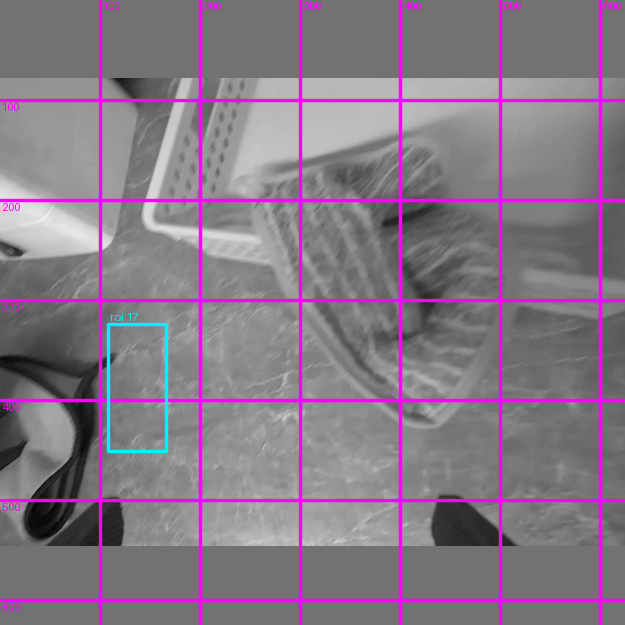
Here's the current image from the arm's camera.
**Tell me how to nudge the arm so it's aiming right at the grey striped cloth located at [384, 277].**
Needs 58 mm right and 31 mm up to point at the grey striped cloth located at [384, 277].

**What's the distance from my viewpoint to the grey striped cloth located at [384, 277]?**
Maybe 180 mm.

